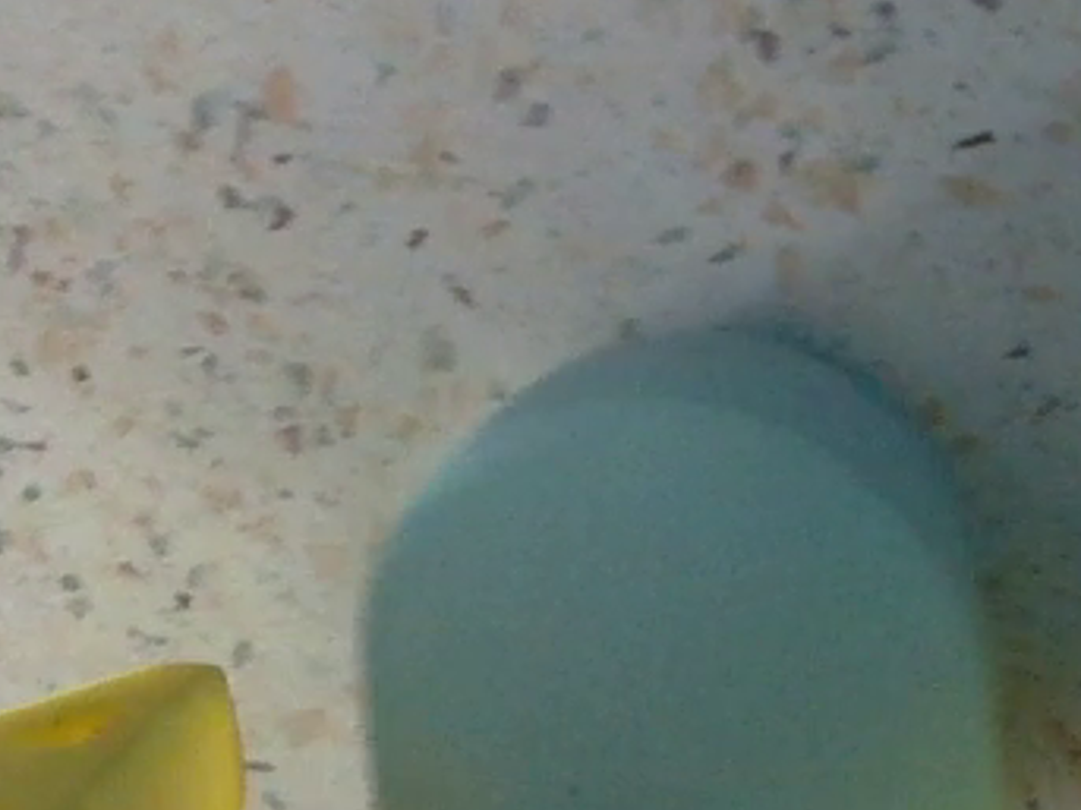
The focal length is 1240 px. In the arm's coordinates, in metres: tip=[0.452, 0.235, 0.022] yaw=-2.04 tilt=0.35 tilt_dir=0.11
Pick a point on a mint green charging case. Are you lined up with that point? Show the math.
Mint green charging case: pixel (685, 669)
Going straight down, the gripper lands at: (678, 726)
Offset right in the image ~ 0.003 m
Offset up in the image ~ 0.012 m
Image right, in the arm's axes = (cos(yaw), sin(yaw)) = (cos(-2.04), sin(-2.04)) = (-0.452, -0.892)
Image up, in the arm's axes = (-sin(yaw), cos(yaw)) = (0.892, -0.452)
Move = offset right * image right + offset up * image up = 0.003 * (-0.452, -0.892) + 0.012 * (0.892, -0.452) = (0.009, -0.008) m
Target = tip + move = (0.452, 0.235) + (0.009, -0.008) = (0.461, 0.227) m
Length of the move = sqrt(0.009**2 + (-0.008)**2) = 0.012 m
Lined up (within 0.02 m)? 0.012 < 0.02, so yes
